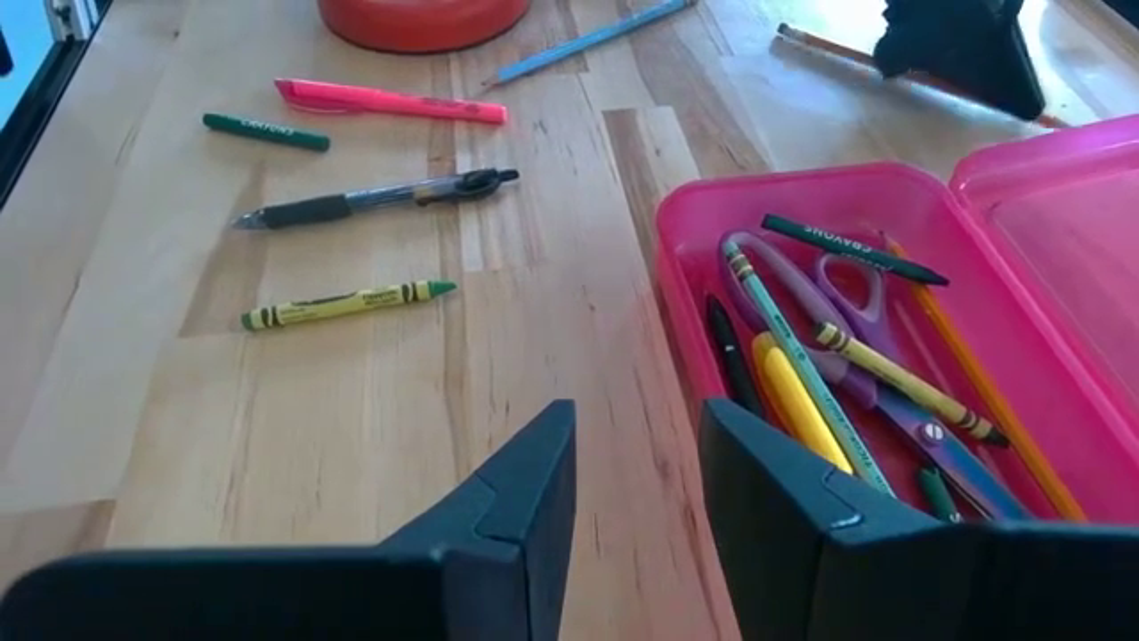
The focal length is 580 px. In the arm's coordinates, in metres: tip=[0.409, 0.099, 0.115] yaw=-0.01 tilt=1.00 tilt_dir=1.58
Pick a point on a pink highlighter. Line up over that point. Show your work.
Pink highlighter: pixel (390, 102)
Going straight down, the gripper lands at: (618, 576)
Gap right in the image ≈ -0.124 m
Gap up in the image ≈ 0.251 m
Image right, in the arm's axes = (cos(yaw), sin(yaw)) = (cos(-0.01), sin(-0.01)) = (1.000, -0.010)
Image up, in the arm's axes = (-sin(yaw), cos(yaw)) = (0.010, 1.000)
Move = gap right * image right + gap up * image up = -0.124 * (1.000, -0.010) + 0.251 * (0.010, 1.000) = (-0.121, 0.252) m
Goal = tip + move = (0.409, 0.099) + (-0.121, 0.252) = (0.288, 0.351) m
Length of the move = sqrt((-0.121)^2 + 0.252^2) = 0.280 m
Lined up to begin with (within 0.02 m)? 0.280 >= 0.02, so no
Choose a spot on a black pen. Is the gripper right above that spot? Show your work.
Black pen: pixel (376, 196)
Going straight down, the gripper lands at: (618, 576)
Gap right in the image ≈ -0.117 m
Gap up in the image ≈ 0.175 m
Image right, in the arm's axes = (cos(yaw), sin(yaw)) = (cos(-0.01), sin(-0.01)) = (1.000, -0.010)
Image up, in the arm's axes = (-sin(yaw), cos(yaw)) = (0.010, 1.000)
Move = gap right * image right + gap up * image up = -0.117 * (1.000, -0.010) + 0.175 * (0.010, 1.000) = (-0.115, 0.176) m
Goal = tip + move = (0.409, 0.099) + (-0.115, 0.176) = (0.294, 0.275) m
Length of the move = sqrt((-0.115)^2 + 0.176^2) = 0.210 m
Lined up (within 0.02 m)? 0.210 >= 0.02, so no
